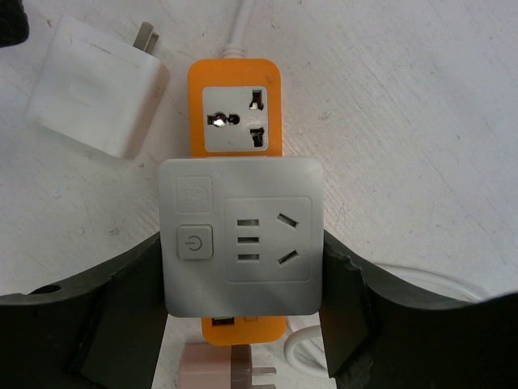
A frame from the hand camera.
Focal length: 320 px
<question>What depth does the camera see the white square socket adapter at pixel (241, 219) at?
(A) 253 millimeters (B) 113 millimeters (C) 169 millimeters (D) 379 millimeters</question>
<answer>B</answer>
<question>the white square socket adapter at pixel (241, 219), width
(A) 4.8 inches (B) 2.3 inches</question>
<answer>B</answer>
